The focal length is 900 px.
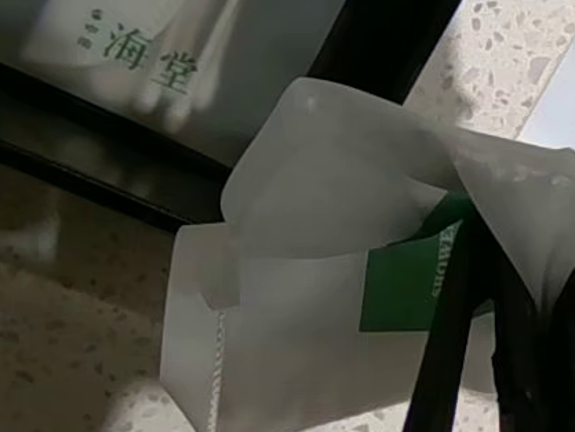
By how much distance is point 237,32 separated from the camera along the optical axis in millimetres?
212

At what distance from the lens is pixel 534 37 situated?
9.62 inches

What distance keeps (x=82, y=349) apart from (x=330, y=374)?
130mm

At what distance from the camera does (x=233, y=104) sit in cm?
21.8

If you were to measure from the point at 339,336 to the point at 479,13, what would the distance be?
0.440ft

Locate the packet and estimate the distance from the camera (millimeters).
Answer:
[294,348], 138 millimeters

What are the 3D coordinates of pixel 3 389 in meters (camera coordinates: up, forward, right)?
(-0.047, 0.254, -0.074)

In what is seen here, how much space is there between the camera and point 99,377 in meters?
0.257

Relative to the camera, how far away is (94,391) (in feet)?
0.846

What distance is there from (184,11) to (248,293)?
93 mm

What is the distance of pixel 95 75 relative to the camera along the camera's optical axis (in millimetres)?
213

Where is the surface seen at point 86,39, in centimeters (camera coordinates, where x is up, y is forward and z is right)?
(3.8, 21.0, -4.2)

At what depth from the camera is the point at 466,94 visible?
0.806ft

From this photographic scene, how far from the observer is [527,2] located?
241 millimetres
